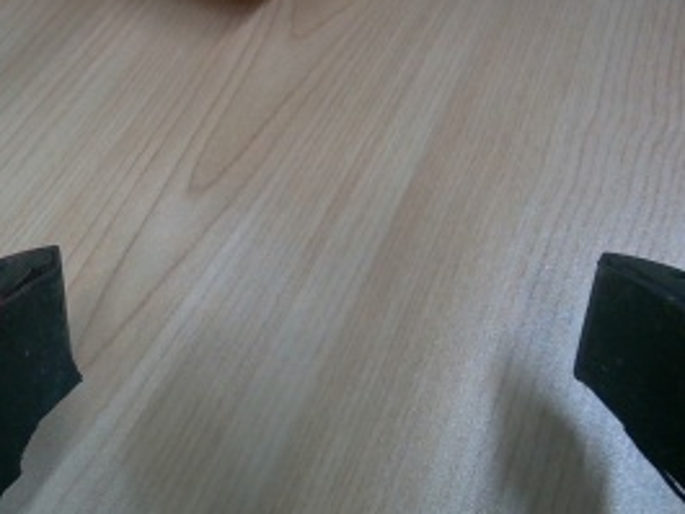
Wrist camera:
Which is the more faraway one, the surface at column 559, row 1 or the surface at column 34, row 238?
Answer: surface at column 559, row 1
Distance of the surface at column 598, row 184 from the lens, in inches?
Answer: 5.3
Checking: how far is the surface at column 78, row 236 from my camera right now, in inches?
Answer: 5.1
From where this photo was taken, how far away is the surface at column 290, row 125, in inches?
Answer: 5.7
